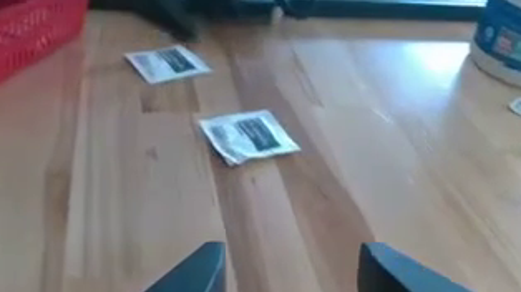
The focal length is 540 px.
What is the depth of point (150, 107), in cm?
40.4
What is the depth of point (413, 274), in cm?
8.8
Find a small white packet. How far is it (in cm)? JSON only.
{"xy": [248, 136], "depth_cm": 38.5}
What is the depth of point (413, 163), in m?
0.386
